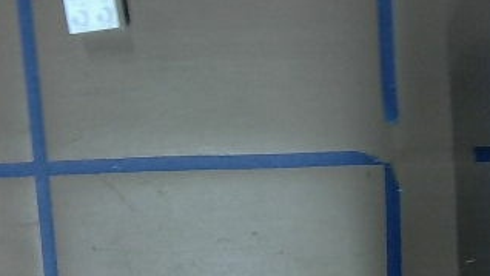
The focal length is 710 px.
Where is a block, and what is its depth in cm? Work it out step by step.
Position in the image: (91, 2)
Edges: (65, 9), (122, 1)
Size in the image = √((122 − 65)² + (9 − 1)²) = 58 px
Actual size ≈ 3.7 cm
Distance from the camera = focal length × actual size ÷ size in the image = 710 × 3.7 ÷ 58 = 45.3 cm
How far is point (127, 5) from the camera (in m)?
0.478
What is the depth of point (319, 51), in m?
0.478
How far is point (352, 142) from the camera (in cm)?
48.5
